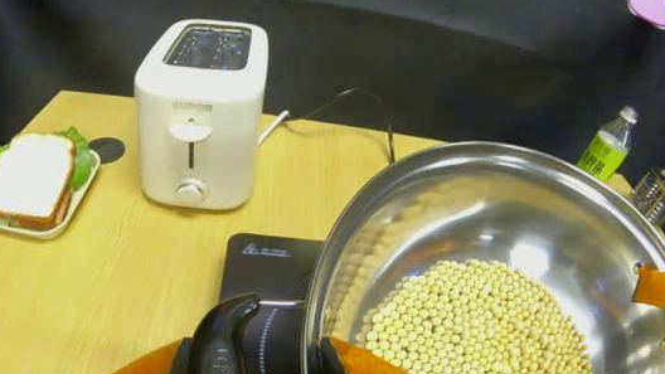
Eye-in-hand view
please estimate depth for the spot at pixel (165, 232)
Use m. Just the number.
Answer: 0.355
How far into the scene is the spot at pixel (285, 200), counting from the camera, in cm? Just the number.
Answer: 44.4
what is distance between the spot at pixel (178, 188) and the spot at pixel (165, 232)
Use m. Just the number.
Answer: 0.050
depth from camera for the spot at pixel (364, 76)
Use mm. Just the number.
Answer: 648
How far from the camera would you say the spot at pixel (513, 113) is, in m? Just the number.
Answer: 0.741
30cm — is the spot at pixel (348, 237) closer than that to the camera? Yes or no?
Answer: Yes
